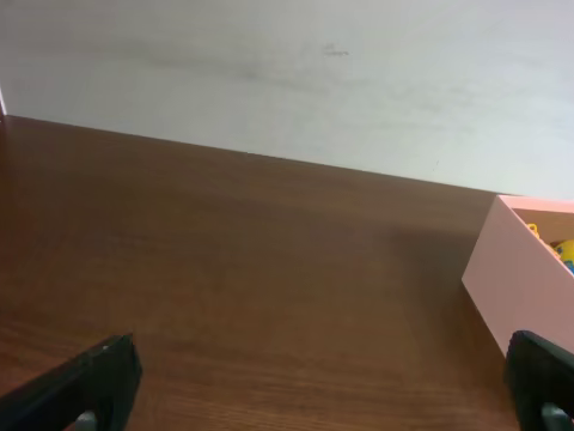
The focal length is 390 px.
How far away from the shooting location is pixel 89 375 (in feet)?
0.262

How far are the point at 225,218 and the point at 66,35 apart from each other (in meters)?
0.396

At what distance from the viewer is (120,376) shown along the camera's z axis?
9.1cm

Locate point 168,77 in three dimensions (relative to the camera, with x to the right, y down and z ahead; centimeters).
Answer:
(-17.8, -20.8, 60.5)

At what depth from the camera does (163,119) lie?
0.638 m

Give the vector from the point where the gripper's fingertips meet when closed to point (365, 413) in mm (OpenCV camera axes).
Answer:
(45, 101, 165)

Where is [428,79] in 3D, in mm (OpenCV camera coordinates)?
(203, -194, 537)

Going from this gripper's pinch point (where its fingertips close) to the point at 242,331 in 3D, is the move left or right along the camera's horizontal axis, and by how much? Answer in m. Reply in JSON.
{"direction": "left", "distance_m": 0.044}

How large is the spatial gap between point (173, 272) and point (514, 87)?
509 millimetres

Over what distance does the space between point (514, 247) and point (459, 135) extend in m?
0.299

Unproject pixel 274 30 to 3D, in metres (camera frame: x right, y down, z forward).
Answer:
(-0.016, -0.258, 0.545)

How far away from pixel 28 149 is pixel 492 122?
664 millimetres

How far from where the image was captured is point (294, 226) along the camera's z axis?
1.498ft

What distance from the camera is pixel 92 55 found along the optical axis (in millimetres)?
610

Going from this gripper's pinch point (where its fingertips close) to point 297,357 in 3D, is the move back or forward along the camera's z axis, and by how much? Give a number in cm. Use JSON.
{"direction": "forward", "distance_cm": 20.2}

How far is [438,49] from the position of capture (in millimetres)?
516

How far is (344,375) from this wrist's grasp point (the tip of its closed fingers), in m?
0.211

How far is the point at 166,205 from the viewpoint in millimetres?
474

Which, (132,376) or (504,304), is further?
(504,304)

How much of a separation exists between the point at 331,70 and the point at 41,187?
15.83 inches

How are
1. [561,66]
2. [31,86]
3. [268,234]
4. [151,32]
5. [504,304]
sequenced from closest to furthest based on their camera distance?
[504,304]
[268,234]
[561,66]
[151,32]
[31,86]

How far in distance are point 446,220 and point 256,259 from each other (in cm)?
26.4

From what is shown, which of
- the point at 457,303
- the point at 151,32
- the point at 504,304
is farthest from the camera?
the point at 151,32

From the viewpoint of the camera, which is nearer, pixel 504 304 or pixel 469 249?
pixel 504 304

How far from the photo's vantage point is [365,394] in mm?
272

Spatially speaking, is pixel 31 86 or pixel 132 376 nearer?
pixel 132 376

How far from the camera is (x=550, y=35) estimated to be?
48.2 centimetres
